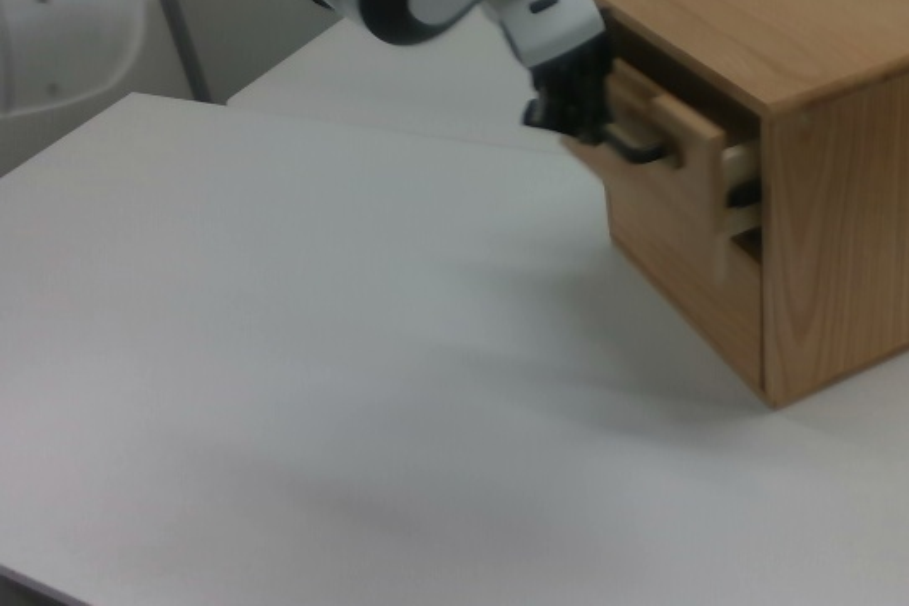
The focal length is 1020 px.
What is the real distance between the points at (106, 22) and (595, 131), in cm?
46.5
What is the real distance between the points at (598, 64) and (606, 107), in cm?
5.5
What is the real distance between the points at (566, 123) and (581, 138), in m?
0.059
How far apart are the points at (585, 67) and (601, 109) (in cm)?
6.3
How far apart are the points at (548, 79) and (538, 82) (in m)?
0.013
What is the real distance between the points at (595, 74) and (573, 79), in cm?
4.0
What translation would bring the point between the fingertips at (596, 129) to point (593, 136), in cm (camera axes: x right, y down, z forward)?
-0.4, 0.7, -2.0
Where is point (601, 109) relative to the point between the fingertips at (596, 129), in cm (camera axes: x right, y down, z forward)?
0.4, -1.7, -1.3
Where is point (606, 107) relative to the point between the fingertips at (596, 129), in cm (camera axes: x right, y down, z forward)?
0.8, -1.8, -1.6
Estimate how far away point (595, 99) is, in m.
0.901
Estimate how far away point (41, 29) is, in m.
0.498
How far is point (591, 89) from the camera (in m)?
0.892
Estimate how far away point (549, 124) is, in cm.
82.2
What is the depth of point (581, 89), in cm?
84.7
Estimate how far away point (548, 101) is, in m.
0.827
